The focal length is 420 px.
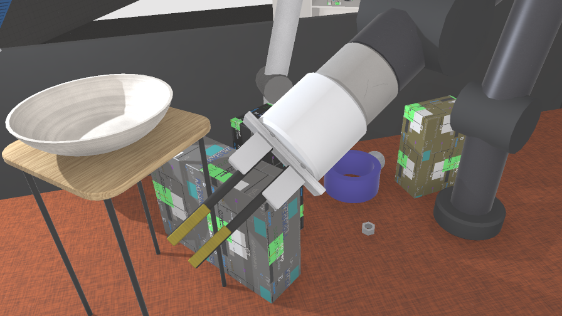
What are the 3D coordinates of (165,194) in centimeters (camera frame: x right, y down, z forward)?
(-17.0, 5.3, 61.7)

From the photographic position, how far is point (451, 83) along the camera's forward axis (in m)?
1.28

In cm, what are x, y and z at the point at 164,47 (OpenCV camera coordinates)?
(-28.4, -26.9, 101.8)

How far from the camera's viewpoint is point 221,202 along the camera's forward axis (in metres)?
0.53

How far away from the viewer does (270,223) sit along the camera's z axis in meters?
0.49

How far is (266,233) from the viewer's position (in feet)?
1.61

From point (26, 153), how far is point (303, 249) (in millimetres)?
396

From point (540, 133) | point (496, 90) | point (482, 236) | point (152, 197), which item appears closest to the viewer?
point (496, 90)

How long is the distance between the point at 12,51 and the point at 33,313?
2.129 ft

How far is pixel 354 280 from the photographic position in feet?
1.93

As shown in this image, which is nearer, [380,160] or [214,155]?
[214,155]

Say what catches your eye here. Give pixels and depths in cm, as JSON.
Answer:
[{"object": "box", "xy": [428, 148], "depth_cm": 68.3}, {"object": "bowl", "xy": [91, 114], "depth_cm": 45.8}]

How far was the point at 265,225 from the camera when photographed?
19.09 inches

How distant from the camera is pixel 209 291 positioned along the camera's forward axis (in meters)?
0.58

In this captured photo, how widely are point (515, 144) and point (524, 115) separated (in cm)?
4.3

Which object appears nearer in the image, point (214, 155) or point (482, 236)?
point (214, 155)

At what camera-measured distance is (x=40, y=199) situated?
0.45m

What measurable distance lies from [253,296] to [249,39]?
2.274ft
